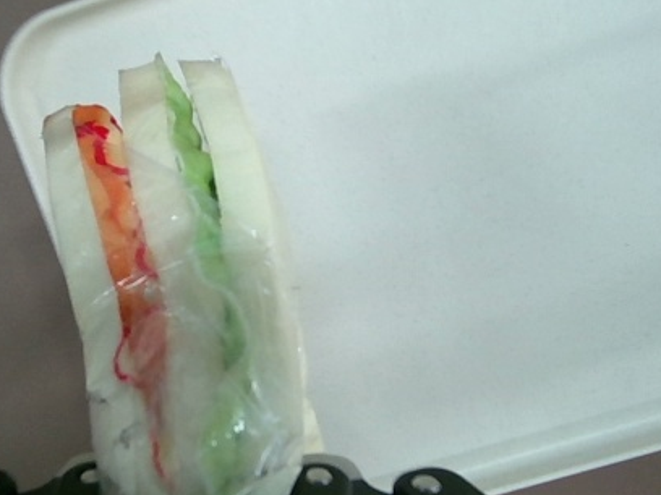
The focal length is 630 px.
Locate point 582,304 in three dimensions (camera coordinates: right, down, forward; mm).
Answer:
(114, 26, 299)

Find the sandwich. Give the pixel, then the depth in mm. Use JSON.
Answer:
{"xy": [170, 314], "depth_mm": 126}

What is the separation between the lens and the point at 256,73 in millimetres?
268

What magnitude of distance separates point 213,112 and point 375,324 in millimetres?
166

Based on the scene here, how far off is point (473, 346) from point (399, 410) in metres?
0.05

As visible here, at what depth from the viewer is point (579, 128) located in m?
0.28

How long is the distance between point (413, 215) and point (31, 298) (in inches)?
7.11

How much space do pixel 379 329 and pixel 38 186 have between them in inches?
6.66

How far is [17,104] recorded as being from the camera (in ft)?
0.86

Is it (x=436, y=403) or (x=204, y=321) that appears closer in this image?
(x=204, y=321)

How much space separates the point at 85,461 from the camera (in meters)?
0.12

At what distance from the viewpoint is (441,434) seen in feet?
1.00

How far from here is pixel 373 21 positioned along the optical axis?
26.8cm

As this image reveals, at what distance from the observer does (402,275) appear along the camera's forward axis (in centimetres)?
29.0

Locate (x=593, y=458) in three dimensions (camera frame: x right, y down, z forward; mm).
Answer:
(122, 99, 311)

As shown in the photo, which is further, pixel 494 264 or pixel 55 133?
pixel 494 264

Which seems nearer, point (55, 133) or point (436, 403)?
point (55, 133)

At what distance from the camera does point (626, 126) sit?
0.936 feet
